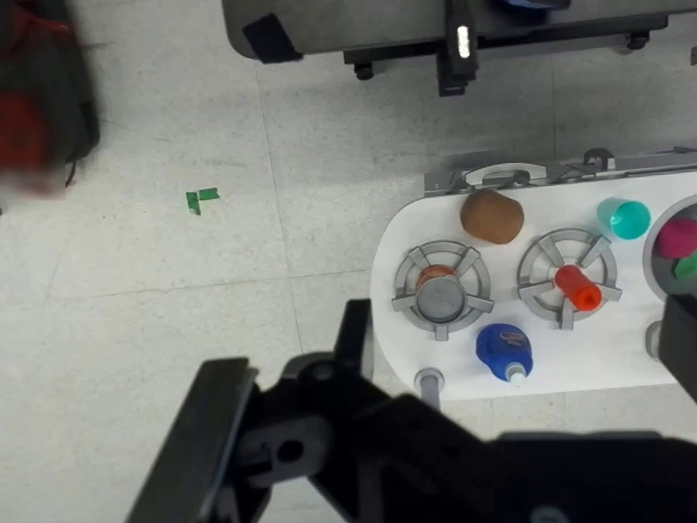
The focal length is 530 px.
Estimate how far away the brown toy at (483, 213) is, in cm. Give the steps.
Physical size: about 7.7 cm
Opposite edges: (463, 204), (520, 229)
Apparent size = sqrt((520 - 463)^2 + (229 - 204)^2) = 62 px
Depth = focal length * physical size / apparent size = 530 * 7.7 / 62 = 65.8 cm
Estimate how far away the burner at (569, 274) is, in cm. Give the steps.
Physical size: about 13.4 cm
Opposite edges: (524, 302), (610, 249)
Apparent size = sqrt((610 - 524)^2 + (302 - 249)^2) = 101 px
Depth = focal length * physical size / apparent size = 530 * 13.4 / 101 = 70.3 cm
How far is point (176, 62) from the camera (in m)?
1.103
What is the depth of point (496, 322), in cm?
75.3
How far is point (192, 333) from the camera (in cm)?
125.7
